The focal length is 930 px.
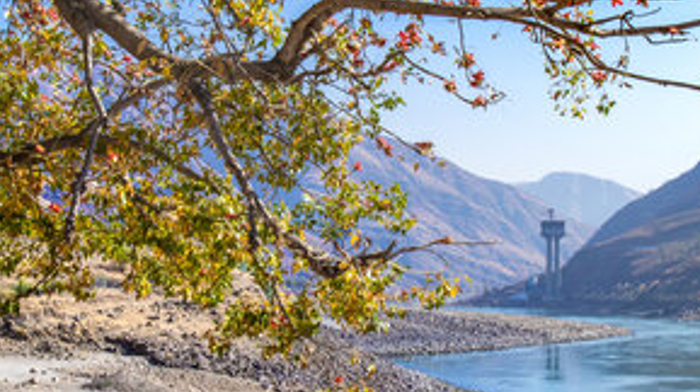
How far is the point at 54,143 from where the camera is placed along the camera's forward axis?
25.9ft

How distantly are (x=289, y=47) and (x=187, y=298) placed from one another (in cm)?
287

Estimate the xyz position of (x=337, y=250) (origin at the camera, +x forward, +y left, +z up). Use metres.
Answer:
(7.86, 0.10, -0.47)

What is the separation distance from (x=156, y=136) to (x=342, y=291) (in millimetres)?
2121

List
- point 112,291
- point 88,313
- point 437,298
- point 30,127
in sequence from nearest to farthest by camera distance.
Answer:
point 437,298 < point 30,127 < point 88,313 < point 112,291

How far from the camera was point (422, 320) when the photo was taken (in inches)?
3029

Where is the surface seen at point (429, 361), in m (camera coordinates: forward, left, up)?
(53.59, -4.67, -9.69)

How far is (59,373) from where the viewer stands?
2755cm

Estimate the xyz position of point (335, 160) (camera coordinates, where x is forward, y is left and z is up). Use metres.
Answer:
(9.03, 0.14, 0.33)

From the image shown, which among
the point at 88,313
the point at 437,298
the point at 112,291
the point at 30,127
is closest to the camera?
the point at 437,298

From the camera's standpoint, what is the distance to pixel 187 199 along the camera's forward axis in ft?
26.7

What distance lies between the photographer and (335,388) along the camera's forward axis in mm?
7795

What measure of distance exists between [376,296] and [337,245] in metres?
0.67

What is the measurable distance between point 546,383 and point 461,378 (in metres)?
4.19

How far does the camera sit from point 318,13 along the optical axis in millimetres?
7061

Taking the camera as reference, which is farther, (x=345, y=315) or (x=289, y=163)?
(x=289, y=163)

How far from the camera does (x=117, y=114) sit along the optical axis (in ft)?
25.8

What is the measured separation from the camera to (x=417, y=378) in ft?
132

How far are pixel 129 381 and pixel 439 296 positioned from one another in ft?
69.8

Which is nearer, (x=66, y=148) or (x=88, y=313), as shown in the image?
(x=66, y=148)

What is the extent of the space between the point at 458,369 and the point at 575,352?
683 inches

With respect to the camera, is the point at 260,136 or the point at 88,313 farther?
the point at 88,313

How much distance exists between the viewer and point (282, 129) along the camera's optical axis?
9.05m
